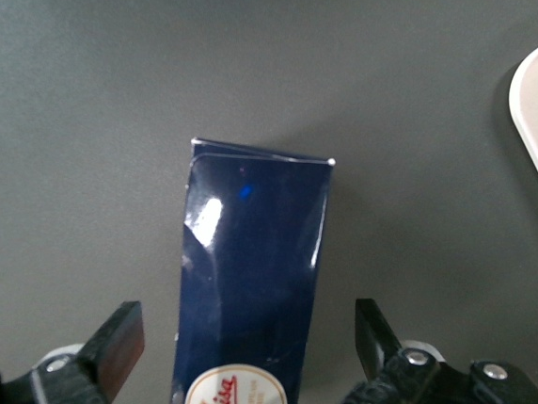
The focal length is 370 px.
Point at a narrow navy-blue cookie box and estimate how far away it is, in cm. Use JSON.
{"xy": [256, 202], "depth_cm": 10.8}
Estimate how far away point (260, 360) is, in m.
0.11
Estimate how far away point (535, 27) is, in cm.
21.8
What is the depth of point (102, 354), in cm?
11.6
